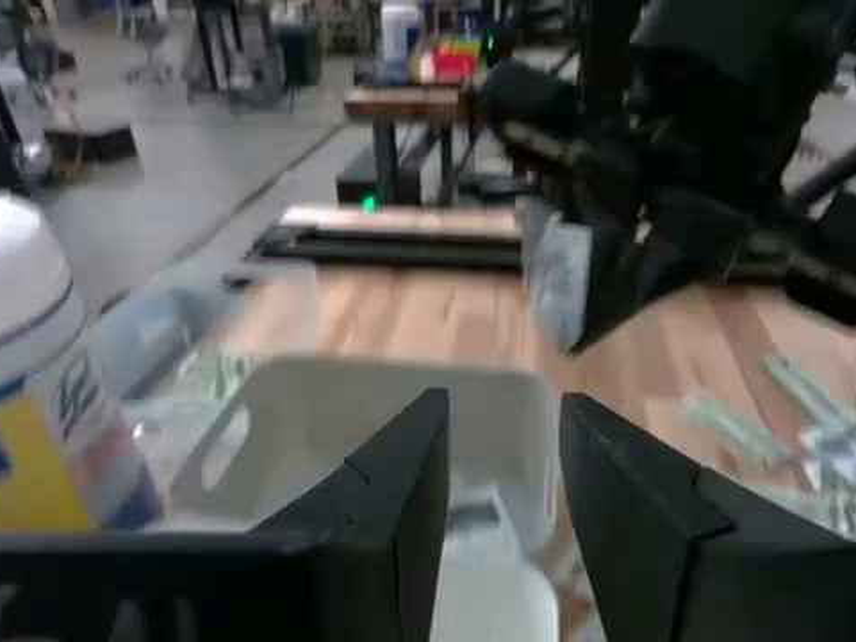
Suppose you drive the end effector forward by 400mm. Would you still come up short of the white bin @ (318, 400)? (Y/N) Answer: N
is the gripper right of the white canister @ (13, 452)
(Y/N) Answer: Y
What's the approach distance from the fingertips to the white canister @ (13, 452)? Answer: Approximately 10.9cm.
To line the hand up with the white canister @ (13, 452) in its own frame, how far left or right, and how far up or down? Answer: Move 19.7cm left and 7.5cm down.
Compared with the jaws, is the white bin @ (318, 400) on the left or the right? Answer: The white bin @ (318, 400)? left.
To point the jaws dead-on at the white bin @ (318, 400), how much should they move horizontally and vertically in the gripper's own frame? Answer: You'd move 11.0cm left and 12.9cm down.
